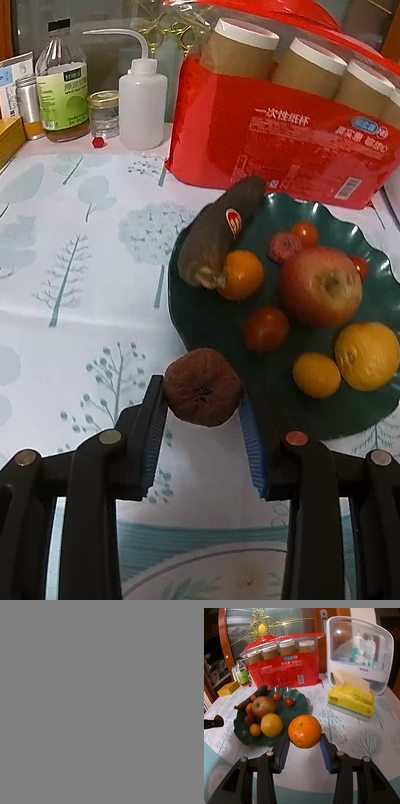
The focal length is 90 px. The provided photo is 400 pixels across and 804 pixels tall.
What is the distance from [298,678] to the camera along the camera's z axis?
349 millimetres

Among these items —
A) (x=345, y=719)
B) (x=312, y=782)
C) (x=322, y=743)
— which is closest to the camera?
(x=322, y=743)

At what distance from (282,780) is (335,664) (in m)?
0.34

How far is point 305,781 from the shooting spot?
0.13 m

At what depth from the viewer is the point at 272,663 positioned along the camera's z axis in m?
0.29

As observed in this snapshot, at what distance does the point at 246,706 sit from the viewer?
269mm

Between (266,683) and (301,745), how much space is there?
13.04 inches

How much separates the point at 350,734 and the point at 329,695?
11.7 centimetres

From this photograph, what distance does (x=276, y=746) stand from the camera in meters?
0.08

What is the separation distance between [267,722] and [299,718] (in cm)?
10.5

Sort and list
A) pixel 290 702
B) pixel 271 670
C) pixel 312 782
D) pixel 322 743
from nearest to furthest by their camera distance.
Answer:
pixel 322 743 < pixel 312 782 < pixel 290 702 < pixel 271 670

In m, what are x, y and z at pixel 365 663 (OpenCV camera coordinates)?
(0.206, -0.145, 0.230)

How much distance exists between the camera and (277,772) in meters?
0.06

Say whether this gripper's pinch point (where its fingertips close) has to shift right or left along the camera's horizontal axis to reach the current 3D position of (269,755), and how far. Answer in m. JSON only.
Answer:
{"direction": "left", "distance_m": 0.033}

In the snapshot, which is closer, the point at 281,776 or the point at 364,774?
the point at 364,774

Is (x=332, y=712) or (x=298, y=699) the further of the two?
(x=298, y=699)

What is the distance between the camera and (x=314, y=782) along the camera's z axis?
12.3 cm

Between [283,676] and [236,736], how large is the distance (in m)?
0.26

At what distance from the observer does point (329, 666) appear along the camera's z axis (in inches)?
11.22

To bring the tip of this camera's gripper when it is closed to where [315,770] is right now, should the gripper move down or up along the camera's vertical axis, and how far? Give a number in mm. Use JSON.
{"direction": "down", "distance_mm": 77}

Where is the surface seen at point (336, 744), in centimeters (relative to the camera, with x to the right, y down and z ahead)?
(7.5, 8.3, 17.7)

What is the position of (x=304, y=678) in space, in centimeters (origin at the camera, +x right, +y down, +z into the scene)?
(1.0, -10.7, 35.3)

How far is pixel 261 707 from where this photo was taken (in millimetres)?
217

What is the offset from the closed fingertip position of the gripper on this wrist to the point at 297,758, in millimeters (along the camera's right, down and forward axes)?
(-15, 62, 38)

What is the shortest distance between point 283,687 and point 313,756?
0.863ft

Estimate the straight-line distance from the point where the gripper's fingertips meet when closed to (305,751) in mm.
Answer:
71

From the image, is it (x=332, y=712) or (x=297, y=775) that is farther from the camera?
(x=332, y=712)
